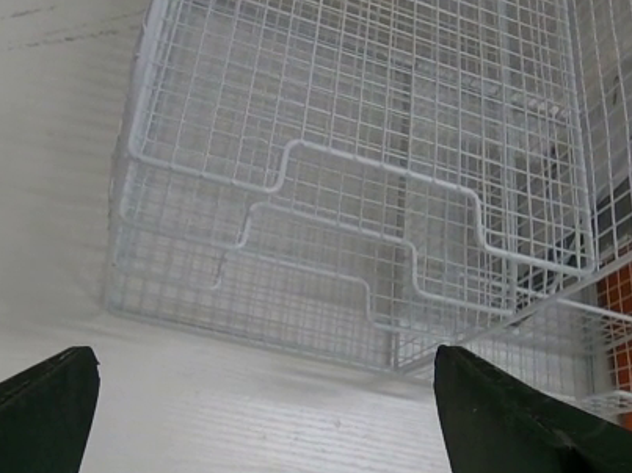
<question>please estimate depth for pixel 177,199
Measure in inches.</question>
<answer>18.4</answer>
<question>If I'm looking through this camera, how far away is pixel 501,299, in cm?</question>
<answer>52.6</answer>
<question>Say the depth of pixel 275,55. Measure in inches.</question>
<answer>21.7</answer>
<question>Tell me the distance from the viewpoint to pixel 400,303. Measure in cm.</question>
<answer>49.0</answer>
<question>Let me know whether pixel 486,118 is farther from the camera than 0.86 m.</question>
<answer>no</answer>
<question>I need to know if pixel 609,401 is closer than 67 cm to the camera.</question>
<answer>yes</answer>
